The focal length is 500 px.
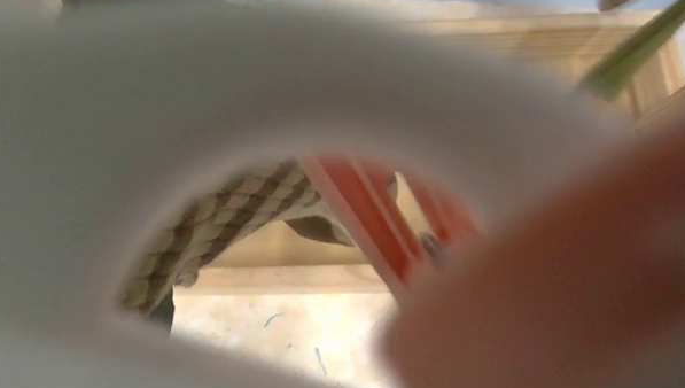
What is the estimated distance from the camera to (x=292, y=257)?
441mm

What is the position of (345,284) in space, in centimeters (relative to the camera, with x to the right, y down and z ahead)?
(0.3, 7.9, 43.5)

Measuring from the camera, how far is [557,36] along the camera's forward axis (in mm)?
475

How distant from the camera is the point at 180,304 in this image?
0.435m

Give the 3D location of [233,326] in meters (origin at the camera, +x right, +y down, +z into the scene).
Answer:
(-0.096, 0.117, 0.428)

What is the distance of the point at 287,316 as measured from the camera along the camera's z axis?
1.412 ft

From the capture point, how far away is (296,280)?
433mm

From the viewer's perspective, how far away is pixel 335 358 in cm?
41.9

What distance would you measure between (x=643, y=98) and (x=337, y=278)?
12.55 inches

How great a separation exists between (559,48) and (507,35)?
56mm

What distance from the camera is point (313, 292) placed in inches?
17.16

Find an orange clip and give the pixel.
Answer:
(607, 315)

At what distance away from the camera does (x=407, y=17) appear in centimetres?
53.3
